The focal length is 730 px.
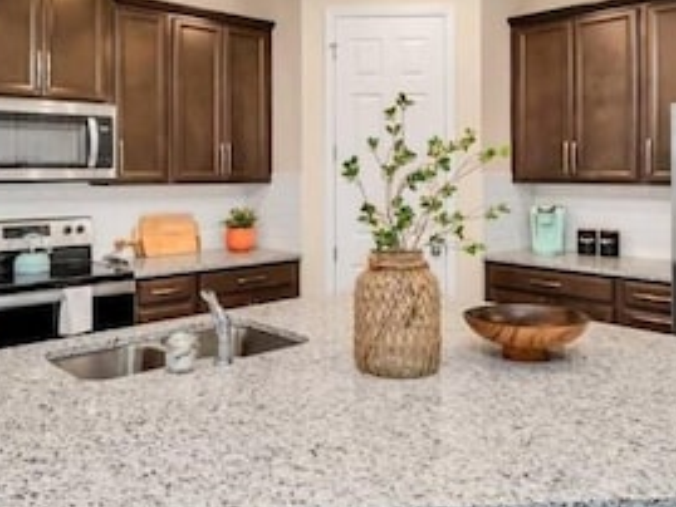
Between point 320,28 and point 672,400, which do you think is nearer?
point 672,400

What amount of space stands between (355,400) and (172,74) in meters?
3.09

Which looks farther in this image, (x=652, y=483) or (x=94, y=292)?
(x=94, y=292)

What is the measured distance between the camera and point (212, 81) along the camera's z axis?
14.5 ft

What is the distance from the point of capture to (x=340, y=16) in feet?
14.3

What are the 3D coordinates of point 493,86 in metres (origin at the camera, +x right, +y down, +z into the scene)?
(0.96, -1.04, 4.42)

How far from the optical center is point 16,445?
143cm

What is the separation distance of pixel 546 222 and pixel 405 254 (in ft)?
9.92

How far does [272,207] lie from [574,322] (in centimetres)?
306

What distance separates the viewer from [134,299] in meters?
3.83

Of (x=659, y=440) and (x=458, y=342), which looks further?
(x=458, y=342)

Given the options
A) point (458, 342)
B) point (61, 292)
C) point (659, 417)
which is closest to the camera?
point (659, 417)

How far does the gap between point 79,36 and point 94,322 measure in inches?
58.2

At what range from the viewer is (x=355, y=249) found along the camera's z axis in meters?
4.52

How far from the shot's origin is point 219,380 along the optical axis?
6.03ft

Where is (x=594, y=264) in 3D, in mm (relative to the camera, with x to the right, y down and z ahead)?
(1427, 43, 4131)

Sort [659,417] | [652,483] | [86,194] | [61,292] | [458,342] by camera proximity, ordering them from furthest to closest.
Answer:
[86,194], [61,292], [458,342], [659,417], [652,483]

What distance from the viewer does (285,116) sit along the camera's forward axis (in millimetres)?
4606

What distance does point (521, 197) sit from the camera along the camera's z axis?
4.78m

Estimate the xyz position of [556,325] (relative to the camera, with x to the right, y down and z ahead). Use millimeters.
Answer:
(567, 176, 1943)

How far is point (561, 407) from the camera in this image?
1629mm

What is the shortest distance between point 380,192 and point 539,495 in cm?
332

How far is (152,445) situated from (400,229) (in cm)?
76
